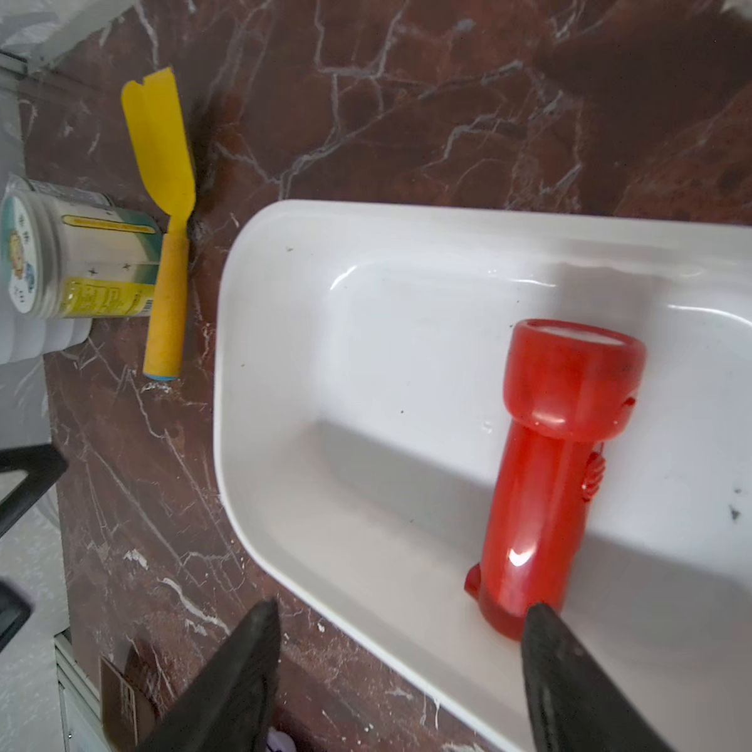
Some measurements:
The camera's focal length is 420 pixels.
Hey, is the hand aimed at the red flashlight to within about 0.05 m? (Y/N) N
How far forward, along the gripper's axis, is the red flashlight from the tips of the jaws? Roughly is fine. Estimated 0.07 m.
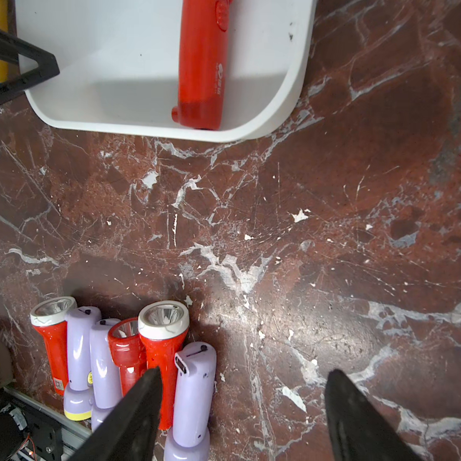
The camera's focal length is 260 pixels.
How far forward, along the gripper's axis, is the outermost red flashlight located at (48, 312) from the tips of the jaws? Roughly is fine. Estimated 0.18 m.
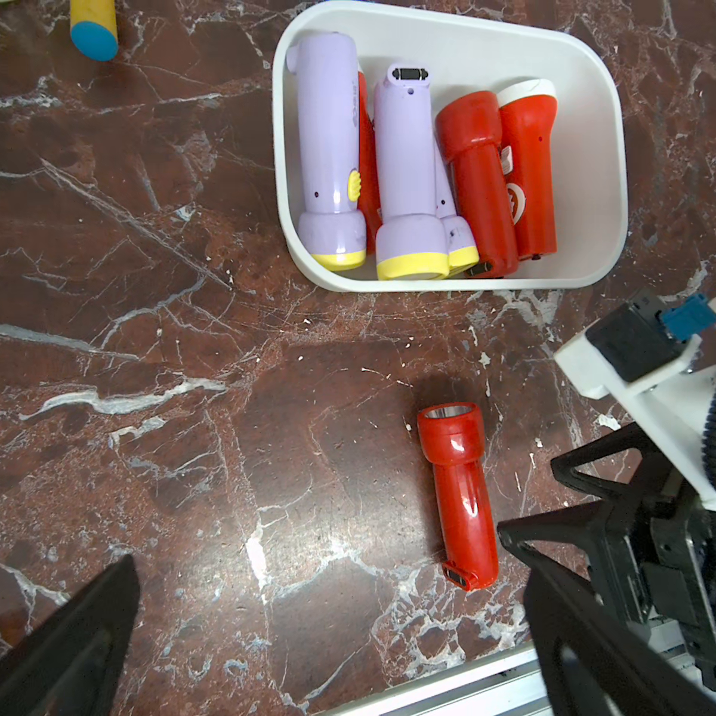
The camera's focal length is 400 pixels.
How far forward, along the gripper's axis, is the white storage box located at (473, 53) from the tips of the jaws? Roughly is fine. Estimated 0.27 m.
